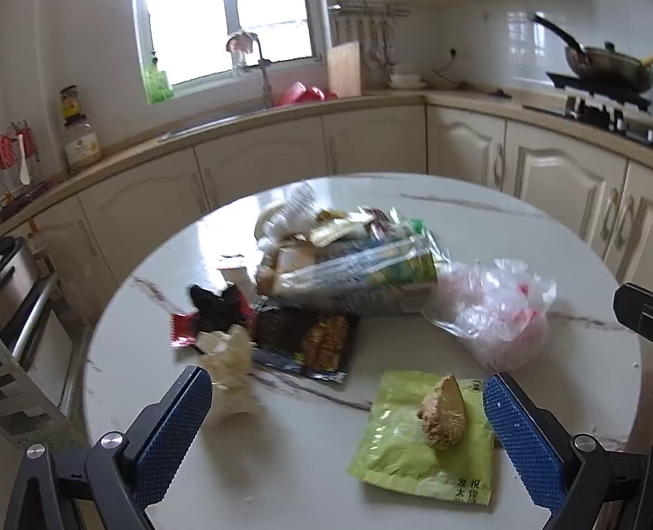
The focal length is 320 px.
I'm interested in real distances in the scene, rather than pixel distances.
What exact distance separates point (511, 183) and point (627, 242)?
406 mm

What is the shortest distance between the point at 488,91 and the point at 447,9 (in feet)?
1.814

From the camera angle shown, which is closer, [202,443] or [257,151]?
[202,443]

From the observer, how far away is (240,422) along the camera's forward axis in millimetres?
205

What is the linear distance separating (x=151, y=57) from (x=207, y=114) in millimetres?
404

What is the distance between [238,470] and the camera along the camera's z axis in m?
0.174

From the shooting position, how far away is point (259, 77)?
128.7cm

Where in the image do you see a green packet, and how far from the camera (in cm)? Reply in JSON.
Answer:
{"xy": [398, 453], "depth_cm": 16.6}

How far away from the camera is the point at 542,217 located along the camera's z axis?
0.378 metres

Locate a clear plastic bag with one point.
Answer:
(497, 317)

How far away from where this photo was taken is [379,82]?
4.987 ft

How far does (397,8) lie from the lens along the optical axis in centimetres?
132.7

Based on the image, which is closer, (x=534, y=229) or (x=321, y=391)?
(x=321, y=391)

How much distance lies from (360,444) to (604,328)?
0.751 feet

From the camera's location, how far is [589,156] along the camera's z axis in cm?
57.1

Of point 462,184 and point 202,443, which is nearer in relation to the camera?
point 202,443

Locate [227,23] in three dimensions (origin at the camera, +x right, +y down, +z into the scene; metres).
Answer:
(-0.477, -1.124, 1.190)

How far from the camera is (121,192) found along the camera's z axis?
0.861 metres

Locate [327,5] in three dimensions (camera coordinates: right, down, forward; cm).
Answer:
(-2.0, -124.1, 122.7)
